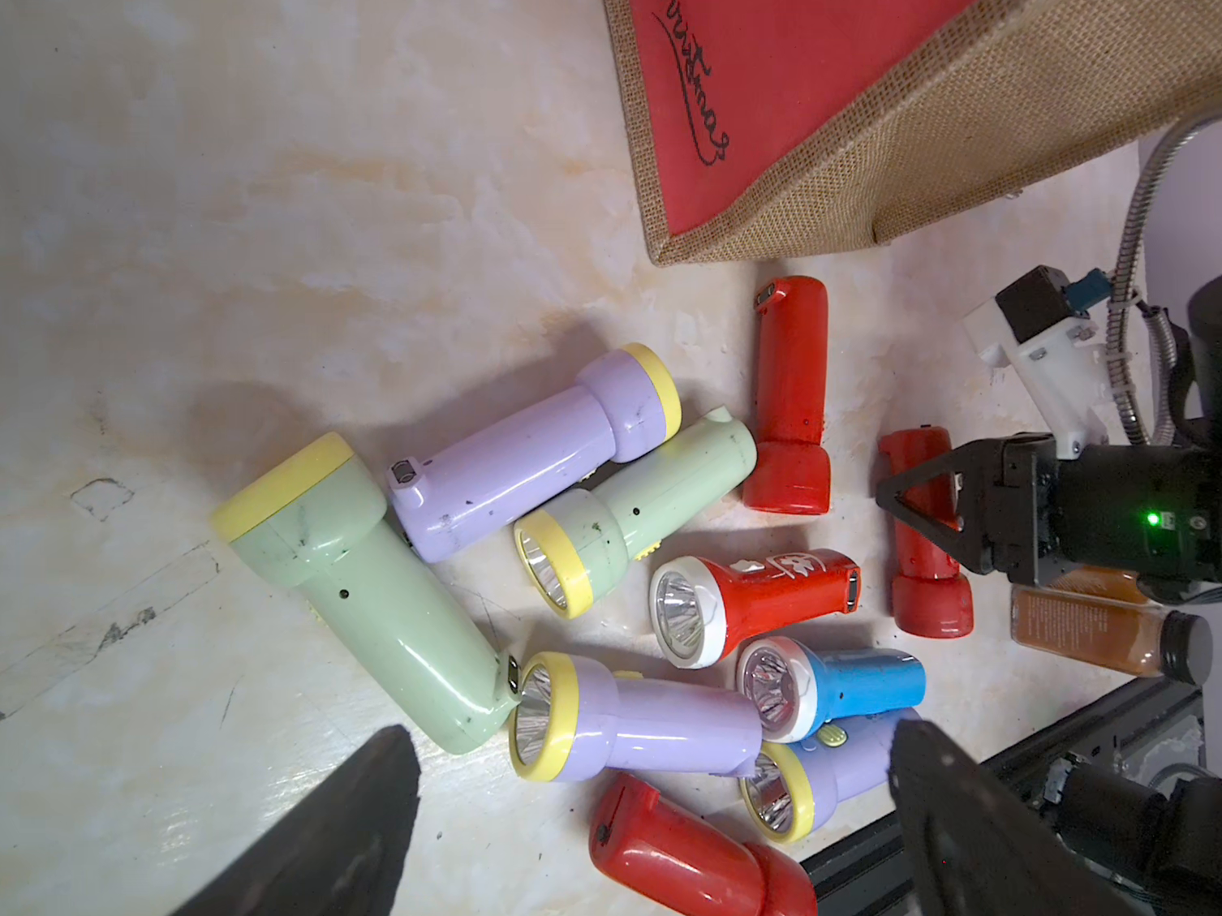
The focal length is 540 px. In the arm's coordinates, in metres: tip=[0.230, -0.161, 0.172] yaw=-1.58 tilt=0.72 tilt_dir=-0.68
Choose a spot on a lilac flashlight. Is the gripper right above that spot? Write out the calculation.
Lilac flashlight: pixel (461, 492)
Where the gripper would land: (471, 606)
Gap right in the picture ≈ -0.011 m
Gap up in the picture ≈ 0.047 m
Picture right, in the arm's axes = (cos(yaw), sin(yaw)) = (cos(-1.58), sin(-1.58)) = (-0.009, -1.000)
Picture up, in the arm's axes = (-sin(yaw), cos(yaw)) = (1.000, -0.009)
Move = gap right · picture right + gap up · picture up = -0.011 · (-0.009, -1.000) + 0.047 · (1.000, -0.009) = (0.047, 0.011) m
New position = tip + move = (0.230, -0.161) + (0.047, 0.011) = (0.277, -0.150) m
Distance to move = √(0.047² + 0.011²) = 0.048 m
Lined up (within 0.02 m)? 0.048 ≥ 0.02, so no
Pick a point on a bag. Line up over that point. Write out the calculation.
Bag: pixel (829, 117)
Where the gripper would land: (471, 606)
Gap right in the picture ≈ 0.095 m
Gap up in the picture ≈ 0.169 m
Picture right, in the arm's axes = (cos(yaw), sin(yaw)) = (cos(-1.58), sin(-1.58)) = (-0.009, -1.000)
Picture up, in the arm's axes = (-sin(yaw), cos(yaw)) = (1.000, -0.009)
Move = gap right · picture right + gap up · picture up = 0.095 · (-0.009, -1.000) + 0.169 · (1.000, -0.009) = (0.168, -0.097) m
New position = tip + move = (0.230, -0.161) + (0.168, -0.097) = (0.398, -0.258) m
Distance to move = √(0.168² + (-0.097)²) = 0.194 m
Lined up already (within 0.02 m)? 0.194 ≥ 0.02, so no
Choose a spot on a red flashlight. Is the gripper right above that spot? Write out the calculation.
Red flashlight: pixel (737, 888)
Where the gripper would land: (471, 606)
Gap right in the picture ≈ 0.118 m
Gap up in the picture ≈ -0.129 m
Picture right, in the arm's axes = (cos(yaw), sin(yaw)) = (cos(-1.58), sin(-1.58)) = (-0.009, -1.000)
Picture up, in the arm's axes = (-sin(yaw), cos(yaw)) = (1.000, -0.009)
Move = gap right · picture right + gap up · picture up = 0.118 · (-0.009, -1.000) + (-0.129) · (1.000, -0.009) = (-0.130, -0.117) m
New position = tip + move = (0.230, -0.161) + (-0.130, -0.117) = (0.100, -0.278) m
Distance to move = √((-0.130)² + (-0.117)²) = 0.175 m
Lined up (within 0.02 m)? 0.175 ≥ 0.02, so no
